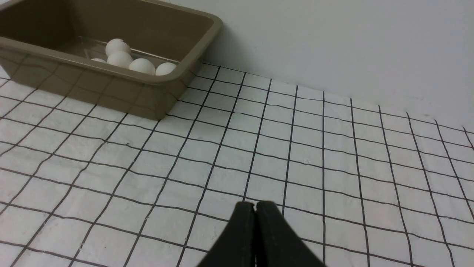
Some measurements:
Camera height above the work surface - 0.317 m
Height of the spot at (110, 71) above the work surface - 0.087 m
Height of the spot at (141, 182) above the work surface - 0.000 m
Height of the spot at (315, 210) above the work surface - 0.000 m
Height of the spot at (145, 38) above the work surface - 0.031 m
